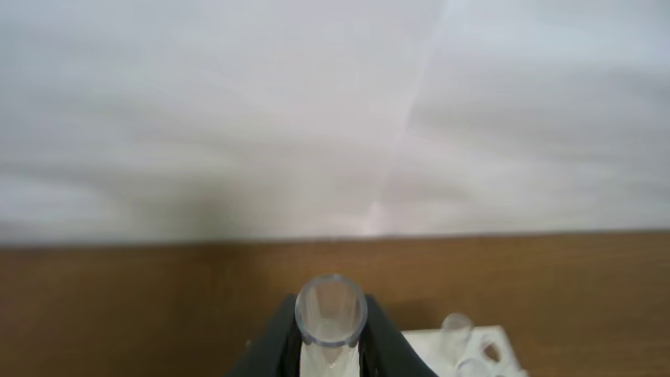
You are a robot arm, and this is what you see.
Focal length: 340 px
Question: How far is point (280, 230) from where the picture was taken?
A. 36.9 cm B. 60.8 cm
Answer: A. 36.9 cm

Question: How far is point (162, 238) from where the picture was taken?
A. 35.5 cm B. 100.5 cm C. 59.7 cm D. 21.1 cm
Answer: A. 35.5 cm

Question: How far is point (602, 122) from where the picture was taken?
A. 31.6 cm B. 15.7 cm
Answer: A. 31.6 cm

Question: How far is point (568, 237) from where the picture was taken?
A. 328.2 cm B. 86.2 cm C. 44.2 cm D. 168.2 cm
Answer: C. 44.2 cm

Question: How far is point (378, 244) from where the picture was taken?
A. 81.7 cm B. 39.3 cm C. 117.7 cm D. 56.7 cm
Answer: B. 39.3 cm

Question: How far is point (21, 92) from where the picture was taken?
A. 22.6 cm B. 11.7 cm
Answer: A. 22.6 cm

